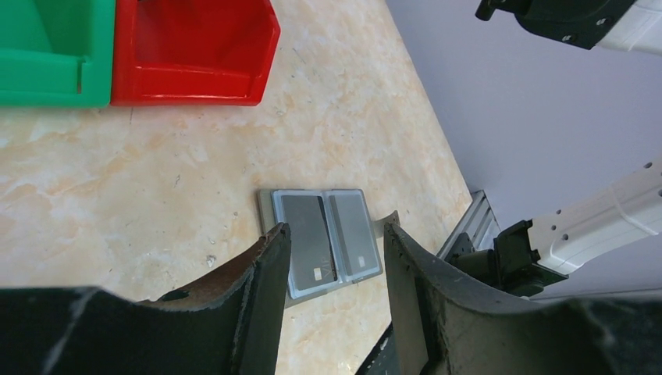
More than 500 millimetres between the camera and pixel 168,210? Format: JSON
=> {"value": false}
Can you see whether pixel 435,266 or pixel 17,64 is farther from the camera? Format: JSON
=> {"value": "pixel 17,64"}
What is the true 3D distance from pixel 435,266 to pixel 168,210? (in mm) Format: JSON
=> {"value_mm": 206}
Looking at this photo, what's the depth of pixel 441,29? (in mm) Format: JSON
=> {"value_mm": 716}
Need depth of pixel 43,187 from the camera. (in mm) Format: JSON
=> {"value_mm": 190}
